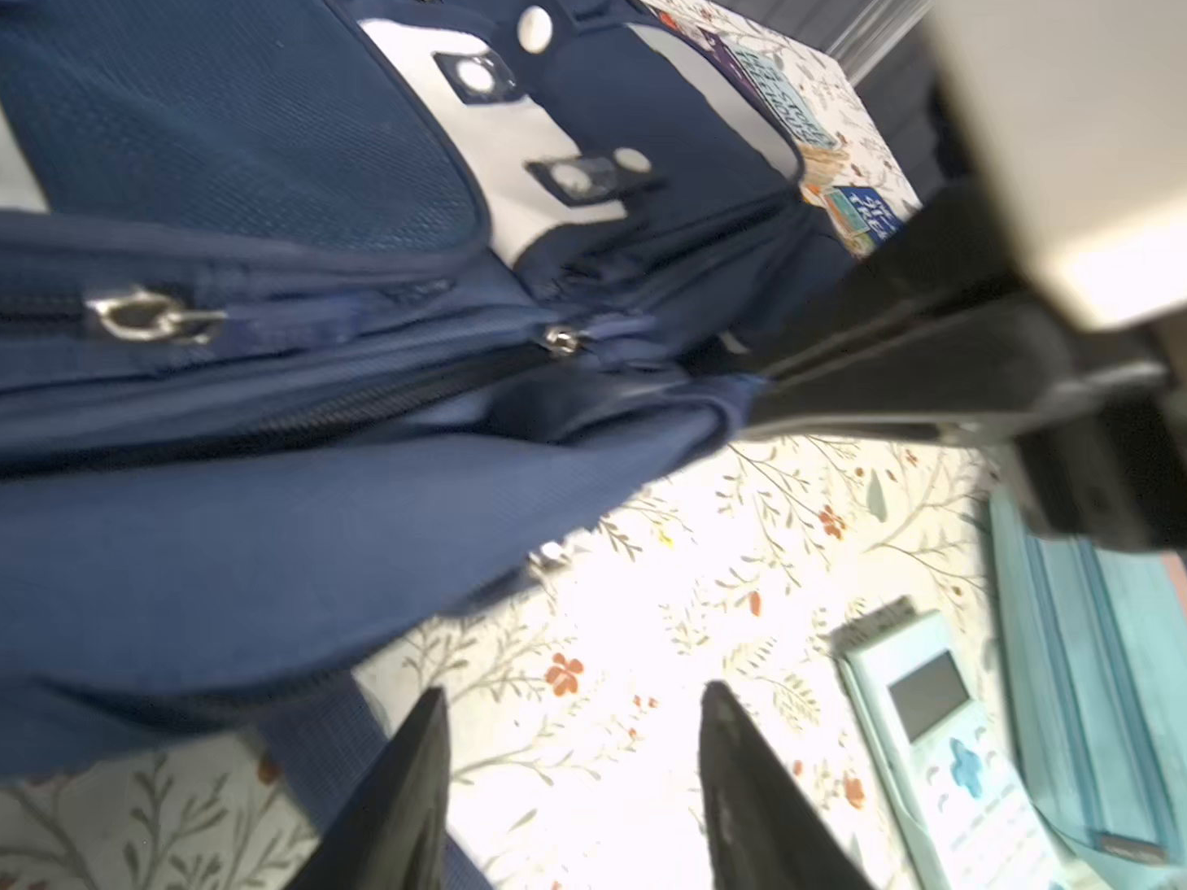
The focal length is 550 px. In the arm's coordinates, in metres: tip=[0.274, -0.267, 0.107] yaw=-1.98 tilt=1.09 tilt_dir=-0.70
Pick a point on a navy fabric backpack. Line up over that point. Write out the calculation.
Navy fabric backpack: pixel (281, 220)
Going straight down, the gripper lands at: (417, 738)
Gap right in the image ≈ -0.064 m
Gap up in the image ≈ 0.078 m
Image right, in the arm's axes = (cos(yaw), sin(yaw)) = (cos(-1.98), sin(-1.98)) = (-0.398, -0.917)
Image up, in the arm's axes = (-sin(yaw), cos(yaw)) = (0.917, -0.398)
Move = gap right × image right + gap up × image up = -0.064 × (-0.398, -0.917) + 0.078 × (0.917, -0.398) = (0.097, 0.028) m
New position = tip + move = (0.274, -0.267) + (0.097, 0.028) = (0.371, -0.239) m
Distance to move = √(0.097² + 0.028²) = 0.101 m
Lined up to begin with (within 0.02 m)? 0.101 ≥ 0.02, so no
